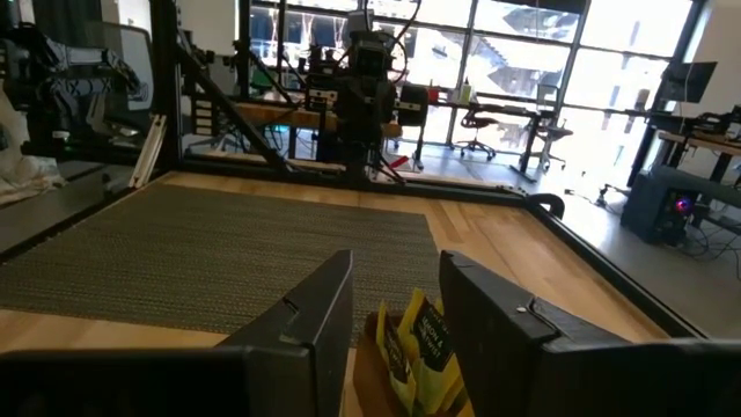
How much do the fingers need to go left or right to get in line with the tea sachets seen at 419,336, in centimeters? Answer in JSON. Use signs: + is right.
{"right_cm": 2.5}
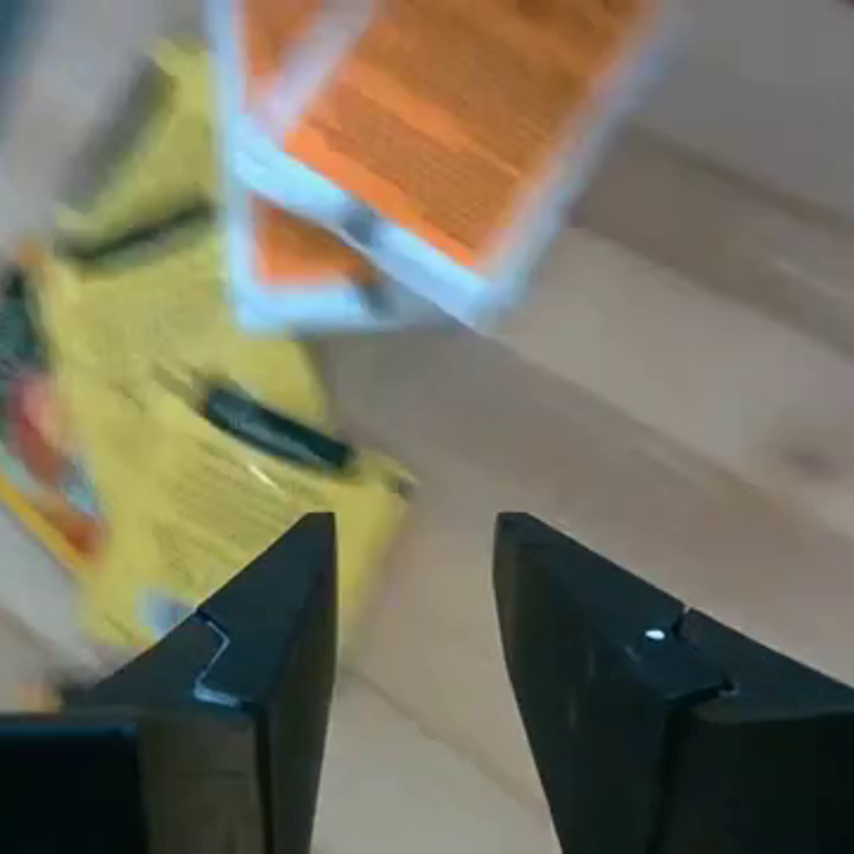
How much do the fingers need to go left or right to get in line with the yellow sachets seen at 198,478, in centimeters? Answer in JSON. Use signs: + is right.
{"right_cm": -4.8}
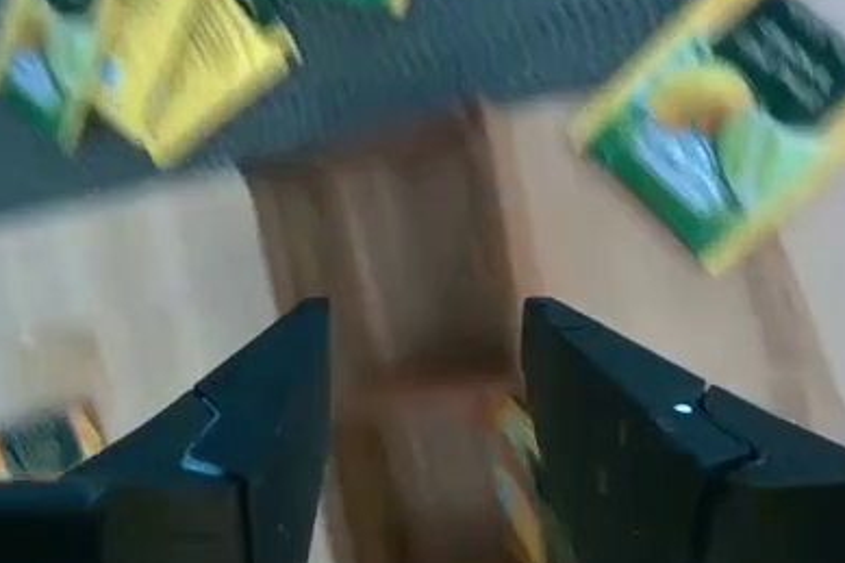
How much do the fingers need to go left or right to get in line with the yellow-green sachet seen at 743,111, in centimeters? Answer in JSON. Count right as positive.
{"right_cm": 10.6}
